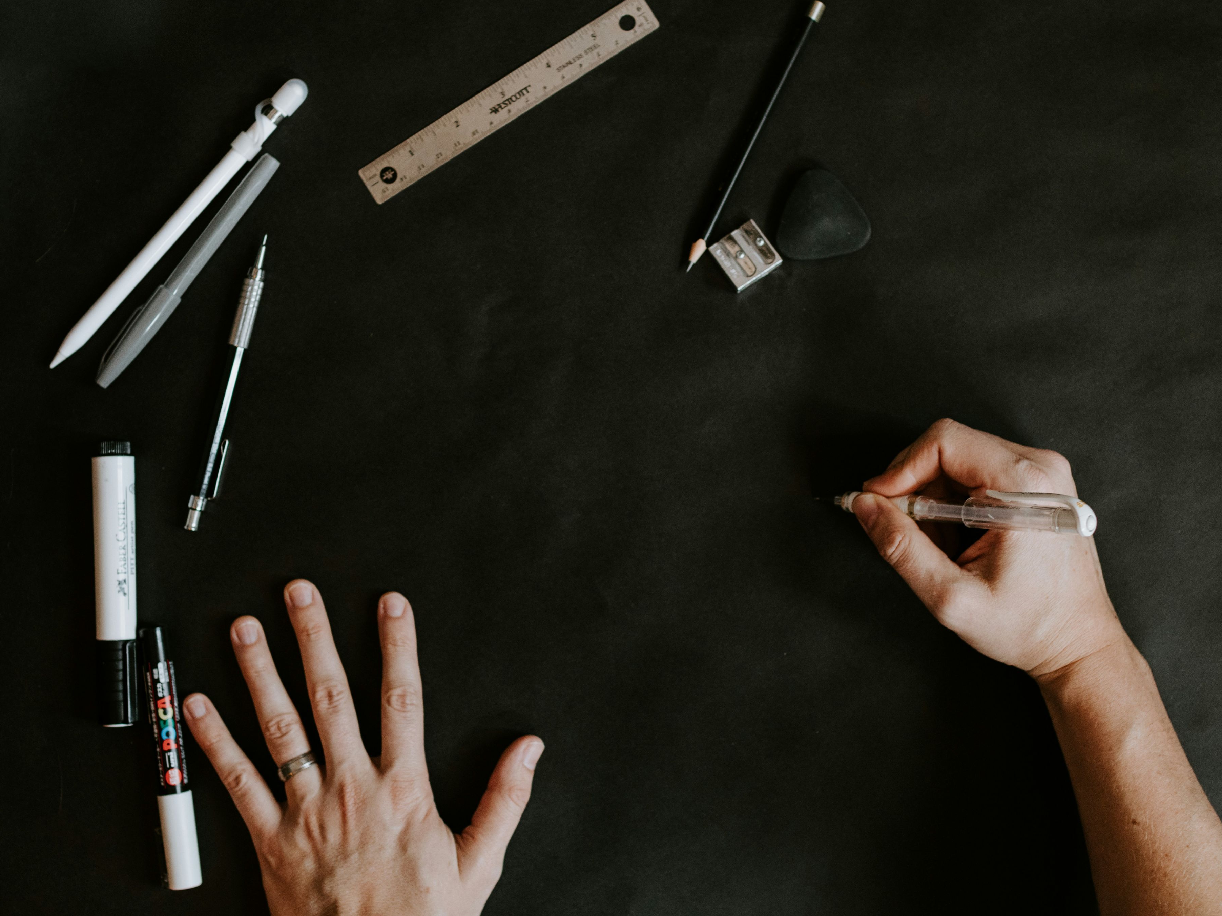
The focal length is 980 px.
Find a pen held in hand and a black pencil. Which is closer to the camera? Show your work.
Pen held in hand: pixel (997, 511), depth ≈ 42.0 cm
Black pencil: pixel (754, 137), depth ≈ 48.9 cm
Comparison: 42.0 < 48.9
Answer: pen held in hand
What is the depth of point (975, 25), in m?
0.501
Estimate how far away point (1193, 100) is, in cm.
50.1
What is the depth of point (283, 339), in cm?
49.3
